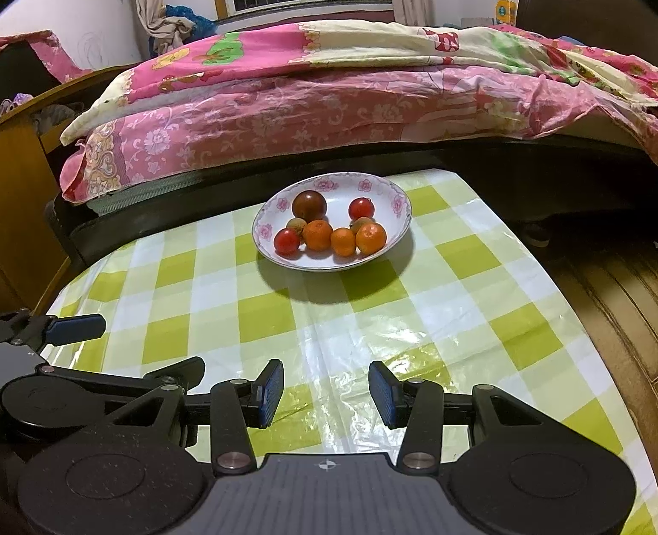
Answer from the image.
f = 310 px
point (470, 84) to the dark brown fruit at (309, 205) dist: 30.8 cm.
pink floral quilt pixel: (327, 97)
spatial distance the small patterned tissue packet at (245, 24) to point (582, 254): Not in the image.
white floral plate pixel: (395, 204)
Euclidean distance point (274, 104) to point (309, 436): 39.0 cm.
